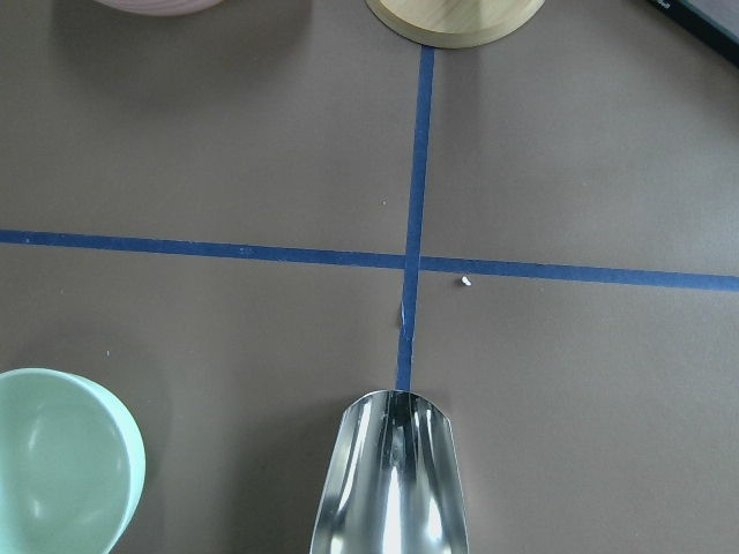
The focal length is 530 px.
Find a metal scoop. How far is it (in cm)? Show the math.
Pixel: (390, 501)
Edges: (328, 472), (457, 472)
Apparent size = 457 - 328 = 129 px
Physical size ~ 8.4 cm
Distance = focal length * physical size / apparent size = 530 * 8.4 / 129 = 34.5 cm
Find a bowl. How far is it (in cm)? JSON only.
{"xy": [73, 461], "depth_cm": 37.7}
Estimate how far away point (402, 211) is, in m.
0.379
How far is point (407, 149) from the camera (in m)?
0.382
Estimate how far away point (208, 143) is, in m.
0.394
